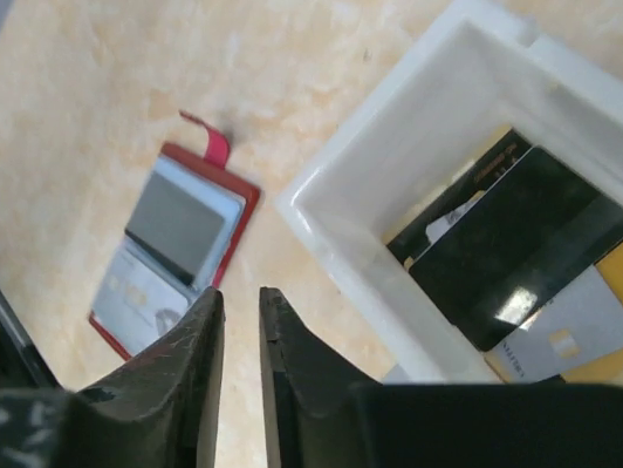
Q: Estimate how far from the lens the small white rectangular tray at (369, 282) is. Give it in cm. Format: JSON
A: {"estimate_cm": 20.8}
Q: Between pixel (312, 106) and pixel (438, 275), which is at greater depth? Format: JSON
A: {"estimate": "pixel (312, 106)"}
Q: Is pixel (122, 129) nearer the camera than the glossy black card at (521, 246) is? Format: JSON
A: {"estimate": false}
